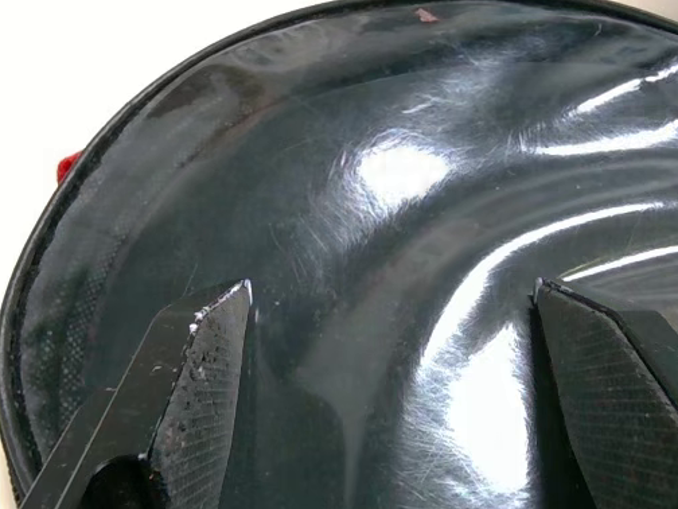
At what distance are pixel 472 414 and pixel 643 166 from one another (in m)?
0.073

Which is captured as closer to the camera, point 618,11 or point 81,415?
point 81,415

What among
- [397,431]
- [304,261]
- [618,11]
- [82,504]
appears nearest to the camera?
[82,504]

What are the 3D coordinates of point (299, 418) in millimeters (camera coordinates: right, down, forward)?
(-7, 30, 95)

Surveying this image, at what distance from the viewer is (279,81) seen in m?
0.136

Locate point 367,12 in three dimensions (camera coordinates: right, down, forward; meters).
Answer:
(0.008, -0.066, 0.145)

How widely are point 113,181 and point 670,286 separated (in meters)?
0.121

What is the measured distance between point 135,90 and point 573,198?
0.111 meters

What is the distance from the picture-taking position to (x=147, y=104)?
13.1 cm

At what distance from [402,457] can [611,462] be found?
3.3 centimetres

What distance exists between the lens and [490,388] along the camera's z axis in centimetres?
9.6

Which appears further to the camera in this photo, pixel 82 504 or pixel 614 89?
pixel 614 89

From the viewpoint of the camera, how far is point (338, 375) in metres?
0.099

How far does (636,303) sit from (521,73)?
0.216ft

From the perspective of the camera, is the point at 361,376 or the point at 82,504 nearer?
the point at 82,504

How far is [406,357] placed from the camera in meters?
0.099

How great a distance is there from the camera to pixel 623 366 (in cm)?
7.1

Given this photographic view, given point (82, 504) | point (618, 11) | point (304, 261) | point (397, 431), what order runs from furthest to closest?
point (618, 11)
point (304, 261)
point (397, 431)
point (82, 504)

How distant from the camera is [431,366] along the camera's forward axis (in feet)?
0.321

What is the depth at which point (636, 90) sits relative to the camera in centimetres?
13.0

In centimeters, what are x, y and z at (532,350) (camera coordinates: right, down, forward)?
(3.7, 1.9, 10.0)

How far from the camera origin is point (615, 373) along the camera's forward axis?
0.073m

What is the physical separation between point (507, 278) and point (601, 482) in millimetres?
44
